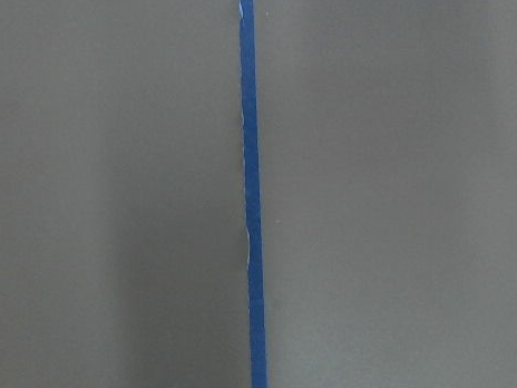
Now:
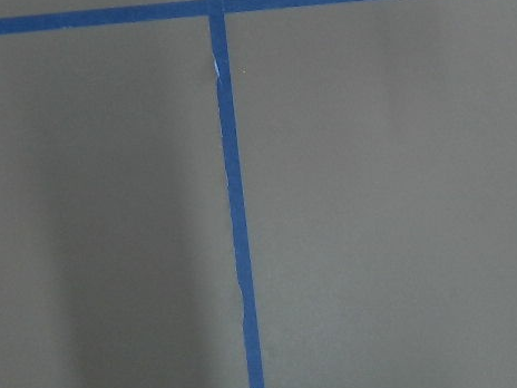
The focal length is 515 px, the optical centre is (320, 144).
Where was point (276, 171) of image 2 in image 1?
[292, 113]
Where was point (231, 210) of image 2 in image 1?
[245, 149]
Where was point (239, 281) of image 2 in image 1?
[247, 223]
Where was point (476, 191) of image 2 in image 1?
[499, 146]
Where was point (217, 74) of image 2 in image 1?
[241, 15]
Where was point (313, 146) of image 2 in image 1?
[331, 90]
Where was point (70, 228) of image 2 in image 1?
[90, 157]
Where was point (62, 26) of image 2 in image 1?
out of view
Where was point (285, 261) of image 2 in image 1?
[296, 206]
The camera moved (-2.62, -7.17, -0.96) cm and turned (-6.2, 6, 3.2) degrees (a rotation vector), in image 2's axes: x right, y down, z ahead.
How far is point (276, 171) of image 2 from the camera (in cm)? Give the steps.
In image 1: (292, 113)
Lens distortion: small
Corrected for the turn = (292, 113) rotated by (6.2, -6, -3.2) degrees = (233, 59)
Disparity in y = 59 - 171 = -112 px
Pixels from centre = 59 - 144 = -85 px
Depth = (focal length × move down - pixels from centre × move ahead) / disparity = (515 × (-7.17) - (-85) × (-0.96)) / (-112) = (-3692.55 - 81.6) / (-112) = -3774.15 / (-112) = 33.7 cm
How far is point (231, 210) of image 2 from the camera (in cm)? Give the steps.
In image 1: (245, 149)
Lens distortion: small
Corrected for the turn = (245, 149) rotated by (6.2, -6, -3.2) degrees = (187, 98)
Disparity in y = 98 - 210 = -112 px
Pixels from centre = 98 - 144 = -46 px
Depth = (focal length × move down - pixels from centre × move ahead) / disparity = (515 × (-7.17) - (-46) × (-0.96)) / (-112) = (-3692.55 - 44.16) / (-112) = -3736.71 / (-112) = 33.4 cm
